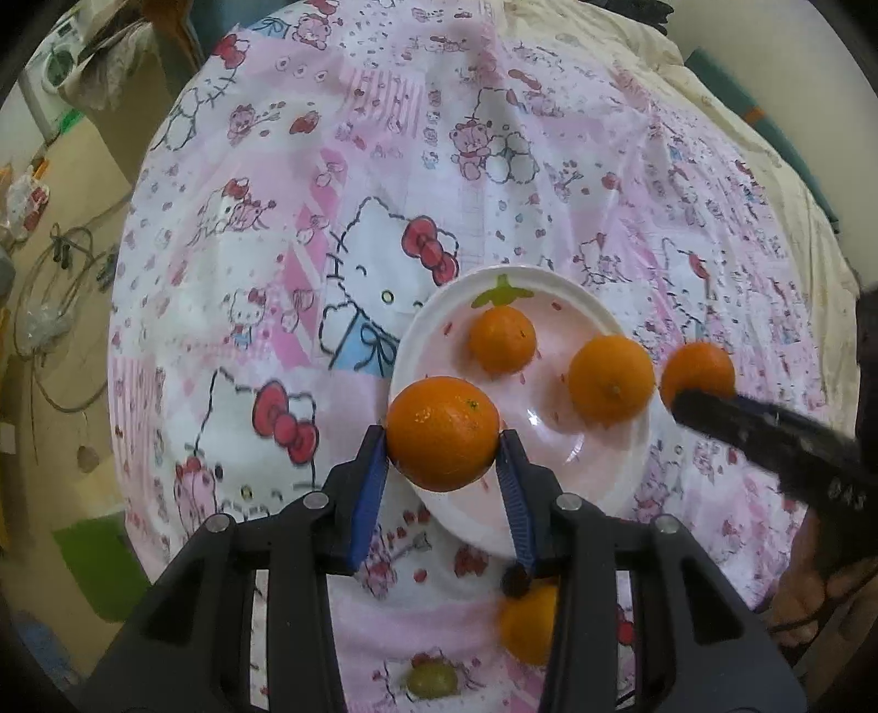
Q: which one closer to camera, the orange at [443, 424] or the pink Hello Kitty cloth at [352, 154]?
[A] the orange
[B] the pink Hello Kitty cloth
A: [A] the orange
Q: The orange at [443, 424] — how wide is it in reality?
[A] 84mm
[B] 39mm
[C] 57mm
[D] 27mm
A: [B] 39mm
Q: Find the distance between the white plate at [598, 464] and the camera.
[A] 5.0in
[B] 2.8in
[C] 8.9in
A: [C] 8.9in
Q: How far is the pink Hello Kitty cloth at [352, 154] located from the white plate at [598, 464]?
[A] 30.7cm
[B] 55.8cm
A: [A] 30.7cm
